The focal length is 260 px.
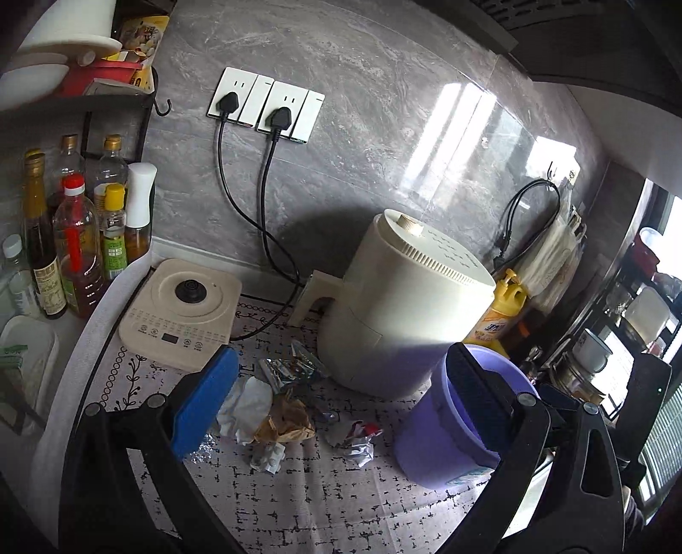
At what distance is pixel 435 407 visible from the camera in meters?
0.243

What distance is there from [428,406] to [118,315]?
0.471 m

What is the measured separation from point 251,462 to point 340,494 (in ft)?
0.388

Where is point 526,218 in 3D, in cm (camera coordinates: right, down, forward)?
(47.0, -13.8, 53.0)

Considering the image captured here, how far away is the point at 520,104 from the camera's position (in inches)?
14.70

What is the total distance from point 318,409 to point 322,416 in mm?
13

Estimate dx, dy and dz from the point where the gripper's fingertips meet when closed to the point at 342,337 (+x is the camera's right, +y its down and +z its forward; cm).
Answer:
(0.3, 5.7, 24.0)

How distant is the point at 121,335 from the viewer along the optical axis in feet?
0.852

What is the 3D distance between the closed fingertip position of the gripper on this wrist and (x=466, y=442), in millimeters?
196

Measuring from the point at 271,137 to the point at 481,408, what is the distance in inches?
17.06

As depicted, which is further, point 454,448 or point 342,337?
point 342,337

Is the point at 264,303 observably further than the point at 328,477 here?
Yes

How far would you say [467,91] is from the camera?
1.186ft

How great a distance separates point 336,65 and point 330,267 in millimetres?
380

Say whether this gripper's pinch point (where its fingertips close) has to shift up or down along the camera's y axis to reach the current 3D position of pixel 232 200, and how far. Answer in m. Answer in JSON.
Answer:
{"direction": "up", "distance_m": 0.158}

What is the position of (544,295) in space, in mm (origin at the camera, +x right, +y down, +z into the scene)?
(583, 64, 583)

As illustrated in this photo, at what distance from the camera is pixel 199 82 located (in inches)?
11.57

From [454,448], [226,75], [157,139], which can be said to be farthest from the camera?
[157,139]

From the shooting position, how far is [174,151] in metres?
0.348

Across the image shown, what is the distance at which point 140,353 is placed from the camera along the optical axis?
26.7cm

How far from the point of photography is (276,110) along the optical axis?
344 mm

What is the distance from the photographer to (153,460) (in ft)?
0.137

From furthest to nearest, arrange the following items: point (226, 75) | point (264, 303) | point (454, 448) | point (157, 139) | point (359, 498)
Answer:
point (264, 303)
point (157, 139)
point (226, 75)
point (359, 498)
point (454, 448)

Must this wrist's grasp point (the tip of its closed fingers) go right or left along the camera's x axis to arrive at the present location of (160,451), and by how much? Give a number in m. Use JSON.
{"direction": "left", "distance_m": 0.048}

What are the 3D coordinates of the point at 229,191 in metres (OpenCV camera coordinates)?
(-0.187, -0.136, 0.398)

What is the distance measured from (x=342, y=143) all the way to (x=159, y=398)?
16.82 inches
